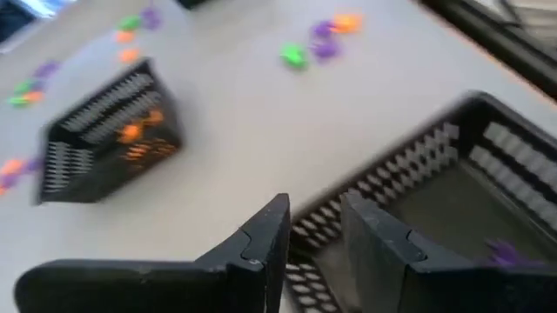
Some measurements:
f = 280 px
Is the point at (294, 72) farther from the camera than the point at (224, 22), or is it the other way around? the point at (224, 22)
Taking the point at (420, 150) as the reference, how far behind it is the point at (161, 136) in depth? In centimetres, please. 10.2 centimeters, approximately.
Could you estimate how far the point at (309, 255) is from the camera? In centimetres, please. Estimated at 19.7 centimeters.
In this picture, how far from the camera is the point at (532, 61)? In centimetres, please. Maybe 20.3 centimeters.
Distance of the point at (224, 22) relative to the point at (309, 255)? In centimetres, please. Looks like 32.4 centimeters.
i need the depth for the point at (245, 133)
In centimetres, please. The point at (245, 133) sits about 27.7 centimeters away.
